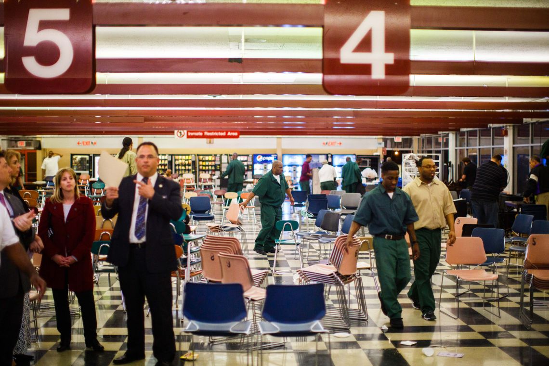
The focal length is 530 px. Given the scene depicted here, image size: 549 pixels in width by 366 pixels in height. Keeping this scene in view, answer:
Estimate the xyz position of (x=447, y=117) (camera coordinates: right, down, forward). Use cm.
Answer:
(508, -192, 1551)

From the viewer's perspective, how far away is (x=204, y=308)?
378cm

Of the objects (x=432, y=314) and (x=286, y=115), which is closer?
(x=432, y=314)

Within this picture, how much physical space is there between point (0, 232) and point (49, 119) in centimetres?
1485

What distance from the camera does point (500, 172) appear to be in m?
9.63

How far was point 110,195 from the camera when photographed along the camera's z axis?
3807 mm

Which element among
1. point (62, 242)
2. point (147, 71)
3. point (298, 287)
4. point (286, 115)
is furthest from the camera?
point (286, 115)

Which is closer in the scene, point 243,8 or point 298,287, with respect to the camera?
point 298,287

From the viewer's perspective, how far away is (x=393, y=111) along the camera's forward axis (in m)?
14.5

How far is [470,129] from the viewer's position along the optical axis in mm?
21188

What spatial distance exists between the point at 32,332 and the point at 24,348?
83cm

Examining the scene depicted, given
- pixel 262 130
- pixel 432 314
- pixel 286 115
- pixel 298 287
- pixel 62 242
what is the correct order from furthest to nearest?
pixel 262 130 > pixel 286 115 > pixel 432 314 > pixel 62 242 > pixel 298 287

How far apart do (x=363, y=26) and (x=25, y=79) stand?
8.04ft

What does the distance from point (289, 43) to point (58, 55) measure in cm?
540

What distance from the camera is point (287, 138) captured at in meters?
28.1

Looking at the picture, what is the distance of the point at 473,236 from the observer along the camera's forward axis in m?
6.46

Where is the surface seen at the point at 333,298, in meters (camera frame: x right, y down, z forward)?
(0.73, 1.41, 6.46)

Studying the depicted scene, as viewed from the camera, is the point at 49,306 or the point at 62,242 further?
the point at 49,306

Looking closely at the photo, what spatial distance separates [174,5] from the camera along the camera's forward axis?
4.90 m

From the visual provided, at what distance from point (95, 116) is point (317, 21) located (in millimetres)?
11885

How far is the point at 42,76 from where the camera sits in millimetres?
3771

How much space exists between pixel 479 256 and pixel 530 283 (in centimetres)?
80

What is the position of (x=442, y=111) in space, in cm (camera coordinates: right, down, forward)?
(449, -191, 1405)
